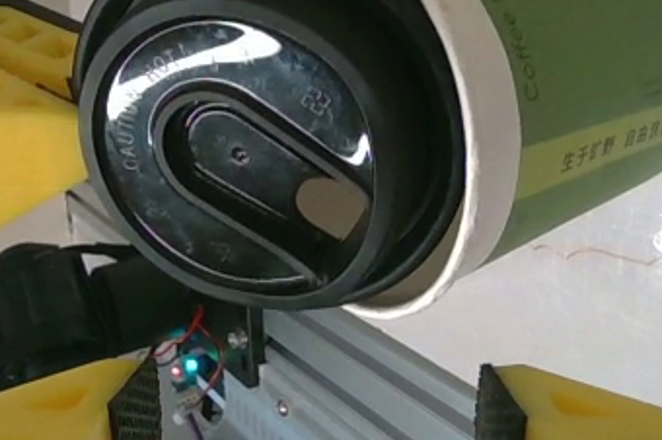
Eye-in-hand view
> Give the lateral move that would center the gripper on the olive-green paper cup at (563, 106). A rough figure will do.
5 centimetres right to line up with the olive-green paper cup at (563, 106).
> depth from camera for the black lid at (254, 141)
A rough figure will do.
Approximately 15 centimetres.
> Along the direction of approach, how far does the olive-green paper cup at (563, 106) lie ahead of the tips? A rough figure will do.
Looks like 7 centimetres.
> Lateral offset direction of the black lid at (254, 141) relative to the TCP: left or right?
Going by the photo, left.
